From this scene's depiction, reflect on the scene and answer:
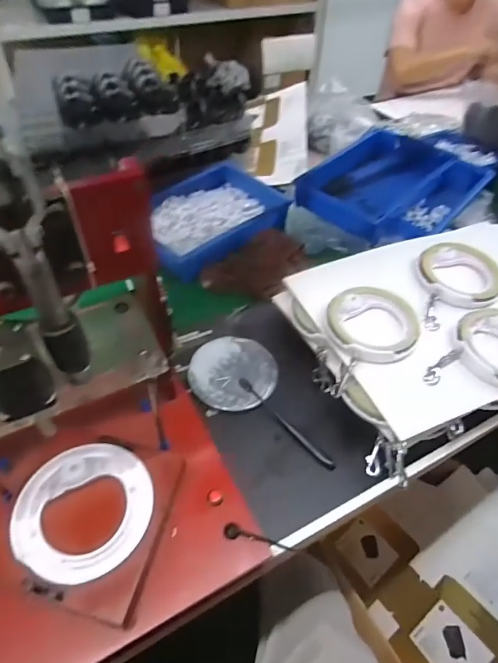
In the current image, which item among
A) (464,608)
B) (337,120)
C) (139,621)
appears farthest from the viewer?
(337,120)

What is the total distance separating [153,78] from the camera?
0.783 m

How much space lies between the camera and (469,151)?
1106mm

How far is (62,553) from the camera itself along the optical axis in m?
0.399

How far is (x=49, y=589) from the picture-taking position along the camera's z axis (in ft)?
1.260

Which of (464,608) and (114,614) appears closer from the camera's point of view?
(114,614)

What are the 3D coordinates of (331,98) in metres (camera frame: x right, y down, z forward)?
(0.224, -0.629, 1.131)

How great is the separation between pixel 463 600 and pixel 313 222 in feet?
2.750

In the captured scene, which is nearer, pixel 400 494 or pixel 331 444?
pixel 331 444

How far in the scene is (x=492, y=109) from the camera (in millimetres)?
1044

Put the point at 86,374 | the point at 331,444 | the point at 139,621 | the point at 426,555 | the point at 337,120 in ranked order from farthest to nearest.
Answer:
the point at 337,120 > the point at 426,555 > the point at 331,444 > the point at 139,621 > the point at 86,374

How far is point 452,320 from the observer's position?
2.047 ft

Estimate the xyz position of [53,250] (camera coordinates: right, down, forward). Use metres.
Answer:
(-0.146, -0.060, 0.310)

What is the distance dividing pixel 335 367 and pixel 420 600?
26.61 inches

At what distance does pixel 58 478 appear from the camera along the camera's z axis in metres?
0.442

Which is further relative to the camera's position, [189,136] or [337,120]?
[337,120]

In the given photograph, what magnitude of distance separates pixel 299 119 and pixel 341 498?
99.1 cm

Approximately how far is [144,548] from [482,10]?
1.836 metres

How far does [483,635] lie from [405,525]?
0.842 ft

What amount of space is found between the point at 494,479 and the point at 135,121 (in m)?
1.095

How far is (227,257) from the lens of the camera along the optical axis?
763 mm

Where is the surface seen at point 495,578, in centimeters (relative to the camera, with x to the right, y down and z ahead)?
(49.6, 49.8, 84.9)

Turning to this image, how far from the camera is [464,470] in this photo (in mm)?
1014
